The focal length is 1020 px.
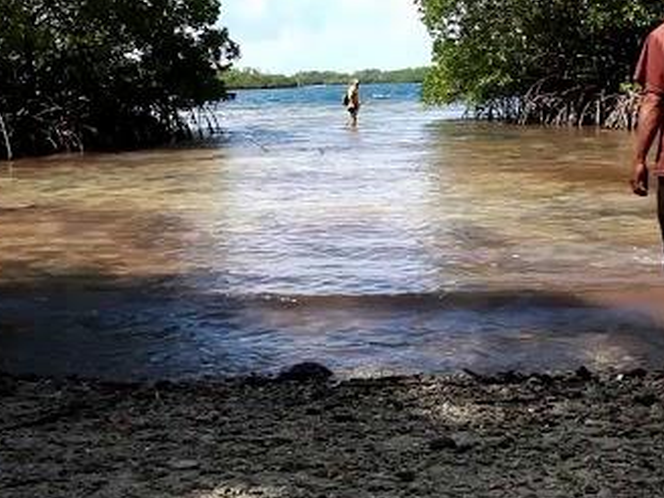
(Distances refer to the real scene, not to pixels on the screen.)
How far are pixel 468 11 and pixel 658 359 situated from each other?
2999 centimetres

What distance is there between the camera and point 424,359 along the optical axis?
18.9 ft

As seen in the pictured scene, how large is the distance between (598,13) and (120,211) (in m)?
20.1

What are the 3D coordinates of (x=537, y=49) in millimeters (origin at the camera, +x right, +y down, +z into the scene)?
(6753, -6551, 33111)

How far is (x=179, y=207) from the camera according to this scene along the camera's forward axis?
14.0 metres

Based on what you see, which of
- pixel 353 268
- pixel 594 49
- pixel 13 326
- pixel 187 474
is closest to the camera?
pixel 187 474

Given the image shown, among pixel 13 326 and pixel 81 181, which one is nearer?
pixel 13 326

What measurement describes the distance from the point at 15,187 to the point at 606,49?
2046cm

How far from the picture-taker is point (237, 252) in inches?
390

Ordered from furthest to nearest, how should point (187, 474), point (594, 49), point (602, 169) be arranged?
point (594, 49)
point (602, 169)
point (187, 474)

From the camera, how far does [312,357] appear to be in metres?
5.89

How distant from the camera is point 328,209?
521 inches

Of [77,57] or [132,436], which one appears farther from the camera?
[77,57]

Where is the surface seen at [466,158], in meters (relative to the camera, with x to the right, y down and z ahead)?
(2.87, -1.93, 21.66)

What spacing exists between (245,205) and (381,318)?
24.7 feet

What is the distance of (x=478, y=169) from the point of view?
1891 cm

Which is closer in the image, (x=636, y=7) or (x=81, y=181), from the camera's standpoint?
(x=81, y=181)

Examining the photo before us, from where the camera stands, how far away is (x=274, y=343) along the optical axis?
6.29 metres

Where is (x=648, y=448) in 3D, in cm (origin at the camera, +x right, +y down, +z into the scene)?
(118, 74, 386)

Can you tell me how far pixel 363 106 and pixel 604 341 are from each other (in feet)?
232

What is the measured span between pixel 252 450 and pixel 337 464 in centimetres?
37

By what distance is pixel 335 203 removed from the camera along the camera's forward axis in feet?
45.8

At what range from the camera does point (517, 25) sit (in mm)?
32775
